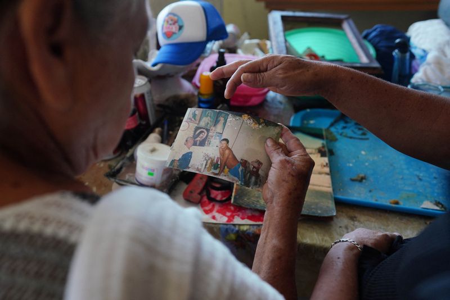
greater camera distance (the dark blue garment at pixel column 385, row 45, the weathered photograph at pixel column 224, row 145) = the dark blue garment
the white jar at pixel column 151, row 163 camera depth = 653mm
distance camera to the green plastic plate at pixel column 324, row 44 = 1032mm
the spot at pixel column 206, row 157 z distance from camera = 623mm
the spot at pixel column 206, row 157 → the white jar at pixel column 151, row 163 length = 99mm
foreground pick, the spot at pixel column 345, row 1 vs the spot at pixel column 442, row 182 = the spot at pixel column 442, row 182
